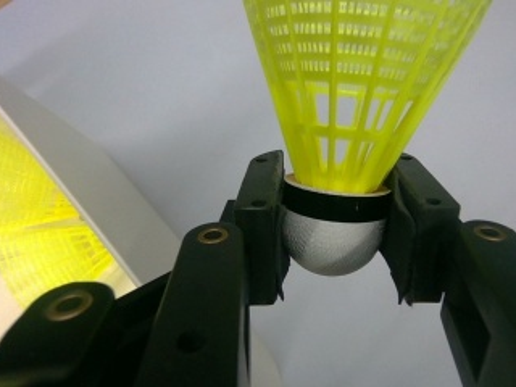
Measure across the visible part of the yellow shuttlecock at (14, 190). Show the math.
Real size ~ 5.9 cm
Edge pixels: (2, 129), (22, 227)
Apparent size = sqrt((22 - 2)**2 + (227 - 129)**2) = 100 px
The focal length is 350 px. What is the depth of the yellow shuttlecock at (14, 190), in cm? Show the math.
Distance = focal length * real size / apparent size = 350 * 5.9 / 100 = 20.6 cm
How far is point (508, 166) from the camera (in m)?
0.29
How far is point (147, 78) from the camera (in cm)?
28.0
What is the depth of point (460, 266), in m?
0.07
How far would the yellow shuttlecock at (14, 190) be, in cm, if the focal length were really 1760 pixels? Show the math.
Distance = focal length * real size / apparent size = 1760 * 5.9 / 100 = 103.8 cm
